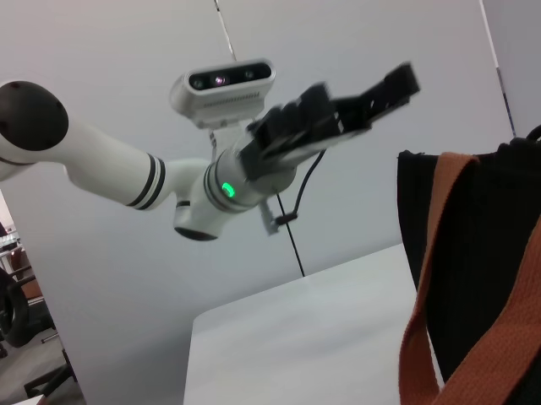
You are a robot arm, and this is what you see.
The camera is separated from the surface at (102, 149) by 48.4cm.
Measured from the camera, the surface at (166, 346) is 83.9cm away.
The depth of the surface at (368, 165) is 85.6cm.
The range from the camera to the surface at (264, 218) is 84.0cm.
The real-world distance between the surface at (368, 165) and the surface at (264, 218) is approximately 19.5cm.
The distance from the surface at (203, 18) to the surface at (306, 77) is 18.3cm.
